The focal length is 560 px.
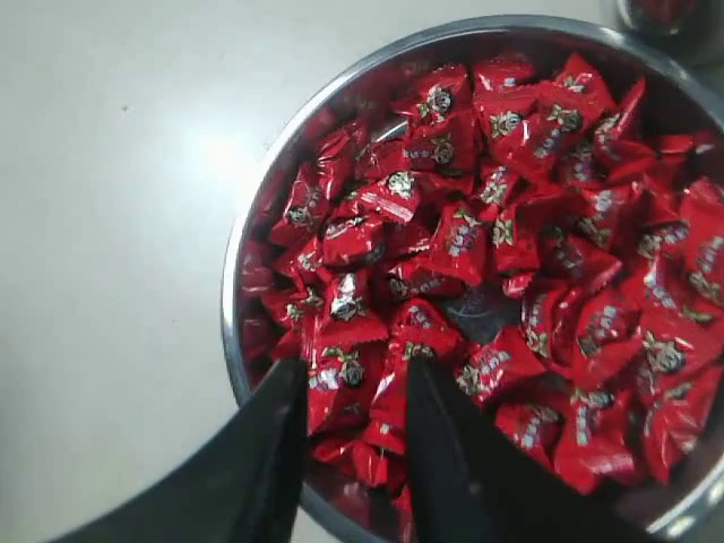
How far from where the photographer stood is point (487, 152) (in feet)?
0.872

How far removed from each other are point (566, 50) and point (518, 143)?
46 mm

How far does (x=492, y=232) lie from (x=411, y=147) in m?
0.057

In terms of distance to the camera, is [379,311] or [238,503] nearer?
[238,503]

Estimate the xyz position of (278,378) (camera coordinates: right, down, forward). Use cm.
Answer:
(-1.5, 2.4, 10.3)

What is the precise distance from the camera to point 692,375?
0.206 meters

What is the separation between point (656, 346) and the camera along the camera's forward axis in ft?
0.700

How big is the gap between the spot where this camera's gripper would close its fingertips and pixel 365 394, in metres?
0.127

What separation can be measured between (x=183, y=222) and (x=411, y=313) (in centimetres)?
16.7

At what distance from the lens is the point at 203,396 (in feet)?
1.001

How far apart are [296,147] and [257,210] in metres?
0.039

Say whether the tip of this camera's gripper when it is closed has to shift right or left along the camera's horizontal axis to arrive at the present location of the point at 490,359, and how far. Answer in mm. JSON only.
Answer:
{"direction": "right", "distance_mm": 55}

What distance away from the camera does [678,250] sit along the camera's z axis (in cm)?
22.1

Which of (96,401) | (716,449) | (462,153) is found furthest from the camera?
(96,401)

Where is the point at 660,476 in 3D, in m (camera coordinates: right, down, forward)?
(0.104, 0.080, 0.195)

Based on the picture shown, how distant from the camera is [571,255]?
236 millimetres

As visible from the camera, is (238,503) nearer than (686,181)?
Yes

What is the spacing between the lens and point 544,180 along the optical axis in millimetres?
246

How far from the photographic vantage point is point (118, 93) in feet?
1.306

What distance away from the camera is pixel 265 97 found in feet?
1.132

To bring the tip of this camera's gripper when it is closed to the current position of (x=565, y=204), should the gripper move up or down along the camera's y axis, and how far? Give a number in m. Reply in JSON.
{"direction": "up", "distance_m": 0.051}

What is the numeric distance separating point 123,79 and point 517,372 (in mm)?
335

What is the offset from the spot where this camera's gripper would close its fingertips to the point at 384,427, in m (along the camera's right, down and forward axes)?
(0.011, 0.045, 0.118)

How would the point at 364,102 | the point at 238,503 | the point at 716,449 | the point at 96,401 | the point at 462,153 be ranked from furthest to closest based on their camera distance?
1. the point at 96,401
2. the point at 364,102
3. the point at 462,153
4. the point at 716,449
5. the point at 238,503

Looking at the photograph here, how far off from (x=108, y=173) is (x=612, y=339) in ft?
1.066

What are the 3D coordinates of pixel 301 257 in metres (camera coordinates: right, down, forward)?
(-0.030, 0.005, 0.283)
